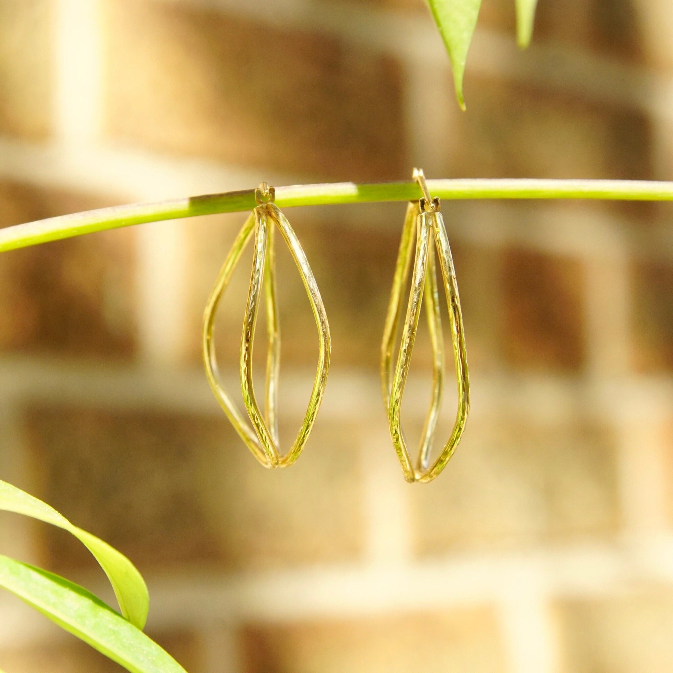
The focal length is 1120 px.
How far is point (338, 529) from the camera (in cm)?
71.6
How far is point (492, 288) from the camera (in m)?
0.785
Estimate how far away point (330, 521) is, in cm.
71.3
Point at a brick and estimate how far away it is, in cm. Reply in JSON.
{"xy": [192, 490], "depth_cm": 66.2}
